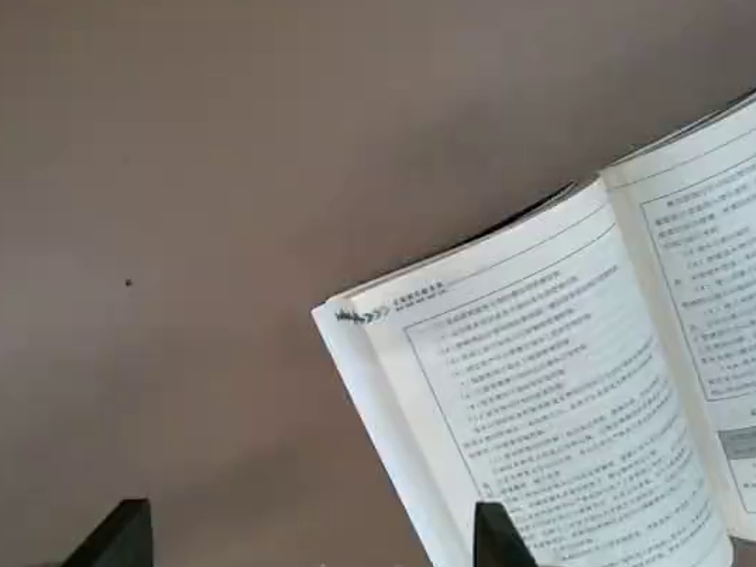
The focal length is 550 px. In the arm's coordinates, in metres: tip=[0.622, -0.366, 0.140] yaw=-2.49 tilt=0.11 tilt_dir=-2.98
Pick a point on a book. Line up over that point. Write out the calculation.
Book: pixel (583, 367)
Where the gripper would land: (307, 378)
Error right in the picture ≈ 0.134 m
Error up in the picture ≈ 0.012 m
Picture right, in the arm's axes = (cos(yaw), sin(yaw)) = (cos(-2.49), sin(-2.49)) = (-0.795, -0.606)
Picture up, in the arm's axes = (-sin(yaw), cos(yaw)) = (0.606, -0.795)
Move = error right × picture right + error up × picture up = 0.134 × (-0.795, -0.606) + 0.012 × (0.606, -0.795) = (-0.099, -0.091) m
New position = tip + move = (0.622, -0.366) + (-0.099, -0.091) = (0.523, -0.457) m
Distance to move = √((-0.099)² + (-0.091)²) = 0.134 m
Lined up before the move (within 0.02 m)? 0.134 ≥ 0.02, so no
